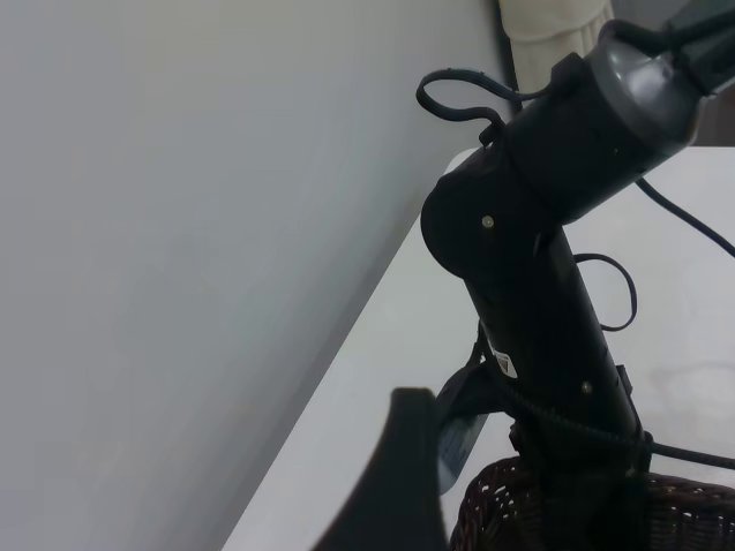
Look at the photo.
Please give distance of pixel (357,127) from pixel (390,128). (in centimeters) Format: JSON
Answer:
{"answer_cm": 6.8}
Tell me the distance from the viewpoint to pixel (390,128). (in centimeters) Format: JSON
Answer:
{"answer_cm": 88.8}
What's the length of the vector from pixel (394,357) to pixel (484,244) (centimeters)? Format: JSON
Answer:
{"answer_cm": 41.9}
Of pixel (394,357) and pixel (342,211), which is a longer way from the camera? Format: JSON
Answer:
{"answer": "pixel (342,211)"}
the depth at pixel (484,244) (centimeters)? Format: JSON
Answer:
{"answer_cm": 31.3}
How far into the scene is pixel (342,308), counting from the camera (centimeters)? Format: JSON
Answer:
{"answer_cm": 86.5}
How much is the distance from pixel (342,211) to pixel (342,308) (centimeters)? Format: JSON
Answer:
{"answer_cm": 12.0}
